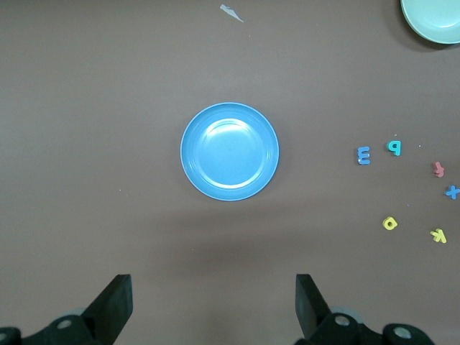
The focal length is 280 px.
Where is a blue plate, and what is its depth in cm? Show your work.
Position in the image: (228, 145)
Edges: (180, 152), (278, 152)
Span in pixels = 278 - 180 = 98 px
True span ≈ 19.6 cm
Depth = focal length · true span / span in pixels = 280 · 19.6 / 98 = 56.0 cm
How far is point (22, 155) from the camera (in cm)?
58.4
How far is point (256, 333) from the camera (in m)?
0.626
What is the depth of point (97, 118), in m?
0.576
